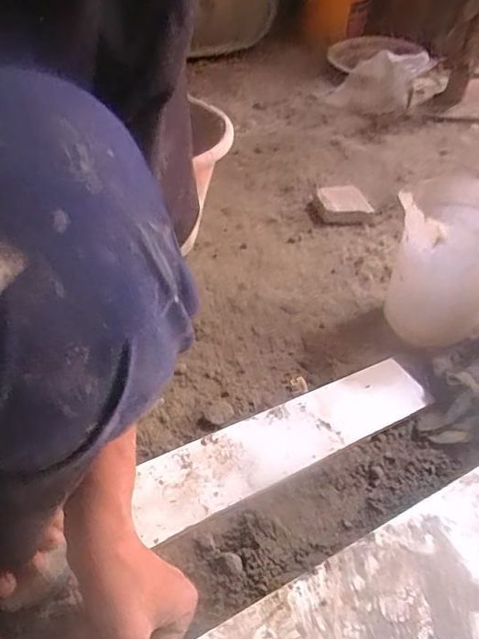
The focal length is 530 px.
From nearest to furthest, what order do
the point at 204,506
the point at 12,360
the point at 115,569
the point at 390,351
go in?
the point at 12,360
the point at 115,569
the point at 204,506
the point at 390,351

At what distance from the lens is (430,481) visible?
0.513 m

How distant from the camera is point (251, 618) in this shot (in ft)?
1.200

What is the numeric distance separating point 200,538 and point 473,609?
228mm

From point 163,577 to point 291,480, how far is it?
7.73 inches

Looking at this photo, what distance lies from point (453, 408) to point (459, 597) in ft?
0.733

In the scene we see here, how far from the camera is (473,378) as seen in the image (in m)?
0.607

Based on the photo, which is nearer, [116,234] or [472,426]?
[116,234]

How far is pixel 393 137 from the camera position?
1120 millimetres

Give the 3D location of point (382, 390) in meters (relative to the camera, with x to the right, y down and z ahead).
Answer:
(0.157, 0.083, 0.597)

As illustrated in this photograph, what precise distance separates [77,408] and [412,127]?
116.1 centimetres

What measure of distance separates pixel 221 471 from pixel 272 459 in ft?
0.176

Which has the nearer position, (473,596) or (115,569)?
(115,569)

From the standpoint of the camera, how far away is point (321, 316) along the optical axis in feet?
2.346

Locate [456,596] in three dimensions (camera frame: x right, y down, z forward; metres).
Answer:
(0.172, 0.220, 0.398)

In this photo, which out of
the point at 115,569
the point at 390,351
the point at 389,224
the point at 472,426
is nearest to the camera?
the point at 115,569

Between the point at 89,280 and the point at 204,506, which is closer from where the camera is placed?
the point at 89,280

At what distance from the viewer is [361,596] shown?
39.0 centimetres

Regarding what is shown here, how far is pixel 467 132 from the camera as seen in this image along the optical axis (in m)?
1.174

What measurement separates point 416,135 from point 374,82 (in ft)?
0.587

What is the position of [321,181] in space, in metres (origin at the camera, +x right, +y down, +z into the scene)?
(0.133, -0.218, 0.972)

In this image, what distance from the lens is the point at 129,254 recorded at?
0.558 ft

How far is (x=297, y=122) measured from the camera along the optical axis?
3.946 feet
